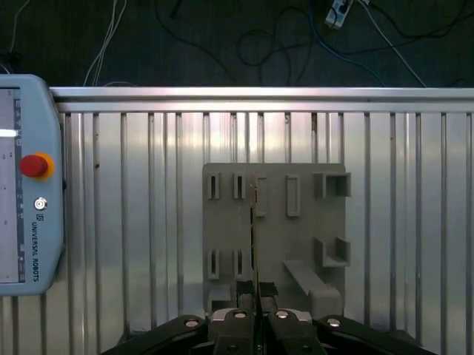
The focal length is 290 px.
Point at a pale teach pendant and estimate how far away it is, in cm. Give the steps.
Location: (27, 185)
Endpoints: (31, 75), (31, 294)
Size in pixels = 294 - 75 = 219 px
True size: about 29.1 cm
Depth = focal length * true size / size in pixels = 290 * 29.1 / 219 = 38.5 cm
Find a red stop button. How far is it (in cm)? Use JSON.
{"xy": [32, 163], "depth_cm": 36.5}
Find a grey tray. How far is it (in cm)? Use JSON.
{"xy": [278, 236], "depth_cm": 42.2}
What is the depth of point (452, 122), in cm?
43.6
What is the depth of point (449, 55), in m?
1.293
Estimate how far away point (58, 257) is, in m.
0.392
